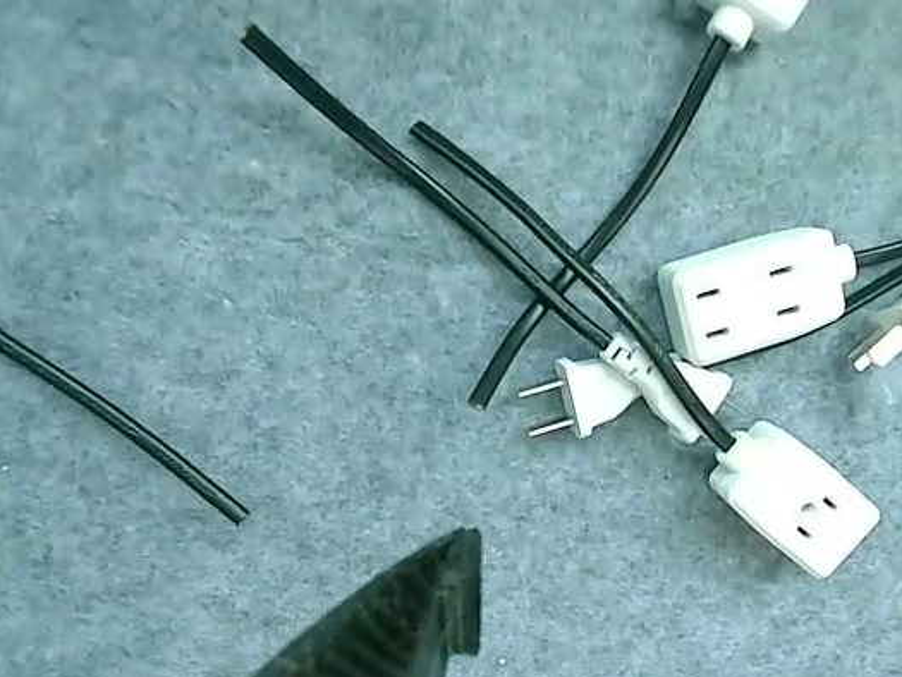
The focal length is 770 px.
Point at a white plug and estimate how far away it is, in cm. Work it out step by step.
Position in the image: (755, 292)
Endpoints: (666, 321), (854, 264)
Apparent size = sqrt((854 - 666)^2 + (321 - 264)^2) = 196 px
True size ≈ 5.6 cm
Distance from the camera = focal length * true size / apparent size = 770 * 5.6 / 196 = 22.0 cm
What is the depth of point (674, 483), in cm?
25.4
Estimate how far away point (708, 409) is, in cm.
23.0
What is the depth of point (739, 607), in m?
0.266
